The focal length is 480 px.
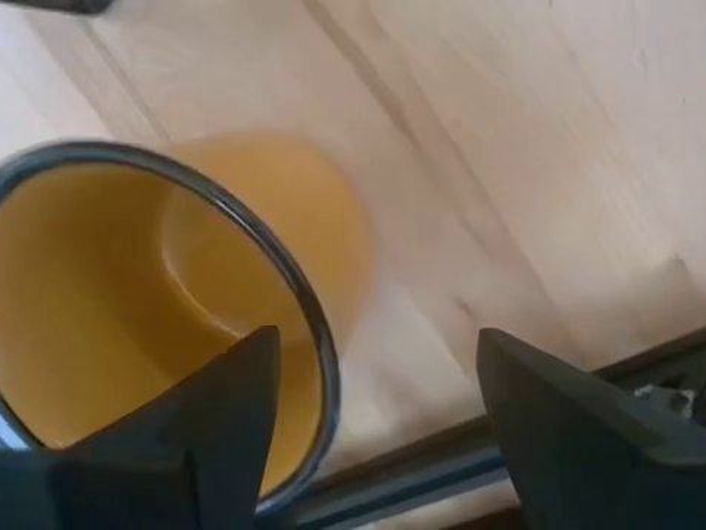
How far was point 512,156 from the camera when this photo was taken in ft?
0.589

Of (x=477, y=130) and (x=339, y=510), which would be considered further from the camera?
(x=339, y=510)

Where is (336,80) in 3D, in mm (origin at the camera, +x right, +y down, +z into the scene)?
(-7, -70, 182)

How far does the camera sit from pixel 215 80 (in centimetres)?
19.1

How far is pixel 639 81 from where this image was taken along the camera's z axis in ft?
0.533

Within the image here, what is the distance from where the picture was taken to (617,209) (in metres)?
0.179

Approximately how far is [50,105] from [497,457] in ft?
0.835

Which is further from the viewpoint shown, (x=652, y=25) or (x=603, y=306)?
(x=603, y=306)

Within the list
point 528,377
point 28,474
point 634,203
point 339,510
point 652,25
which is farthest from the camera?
point 339,510

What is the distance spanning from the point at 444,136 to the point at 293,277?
103mm

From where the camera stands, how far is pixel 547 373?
3.13 inches

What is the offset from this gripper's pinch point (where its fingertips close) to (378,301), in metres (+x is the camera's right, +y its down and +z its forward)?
(0.003, -0.003, 0.104)

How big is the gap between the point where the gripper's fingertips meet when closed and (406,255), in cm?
9.7

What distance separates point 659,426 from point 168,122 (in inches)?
7.86

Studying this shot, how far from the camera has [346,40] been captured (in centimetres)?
17.6

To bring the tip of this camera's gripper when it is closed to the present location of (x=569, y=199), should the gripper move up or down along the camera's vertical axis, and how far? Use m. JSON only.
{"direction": "up", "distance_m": 0.043}

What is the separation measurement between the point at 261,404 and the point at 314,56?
14.2cm

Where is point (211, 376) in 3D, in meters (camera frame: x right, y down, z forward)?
(-0.022, 0.017, 0.075)

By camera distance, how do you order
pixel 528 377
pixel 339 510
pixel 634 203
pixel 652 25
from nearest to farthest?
pixel 528 377 < pixel 652 25 < pixel 634 203 < pixel 339 510

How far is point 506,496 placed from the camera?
0.233m

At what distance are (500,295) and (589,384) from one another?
12.8 cm

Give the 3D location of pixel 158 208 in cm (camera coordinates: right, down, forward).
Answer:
(-7.9, -2.3, 19.1)

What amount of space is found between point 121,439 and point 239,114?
16.1cm

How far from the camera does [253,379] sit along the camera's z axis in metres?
0.078

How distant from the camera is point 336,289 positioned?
20.6cm

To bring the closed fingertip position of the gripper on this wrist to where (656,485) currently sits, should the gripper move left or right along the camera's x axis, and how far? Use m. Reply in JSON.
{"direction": "right", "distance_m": 0.027}
